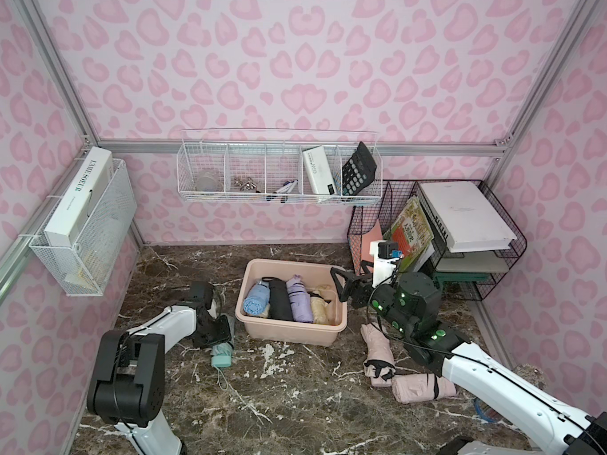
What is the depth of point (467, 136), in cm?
96.9
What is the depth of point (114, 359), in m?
0.498
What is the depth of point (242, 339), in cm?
98.3
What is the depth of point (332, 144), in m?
0.957
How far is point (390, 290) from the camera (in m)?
0.659
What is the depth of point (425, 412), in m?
0.851
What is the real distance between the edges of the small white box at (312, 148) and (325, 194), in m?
0.131
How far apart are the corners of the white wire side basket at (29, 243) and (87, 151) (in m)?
0.248
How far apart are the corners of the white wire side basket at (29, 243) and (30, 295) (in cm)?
14.0
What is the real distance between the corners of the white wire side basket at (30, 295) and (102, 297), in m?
0.149
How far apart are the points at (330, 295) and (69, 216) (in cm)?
71.3
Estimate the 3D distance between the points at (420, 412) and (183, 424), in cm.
60.0
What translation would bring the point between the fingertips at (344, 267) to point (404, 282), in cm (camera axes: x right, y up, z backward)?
7.0, -2.7, 17.9
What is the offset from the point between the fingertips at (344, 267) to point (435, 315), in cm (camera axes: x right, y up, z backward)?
13.2, -8.8, 16.3
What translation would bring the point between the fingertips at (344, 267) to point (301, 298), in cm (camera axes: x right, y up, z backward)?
-8.7, -8.6, -20.2
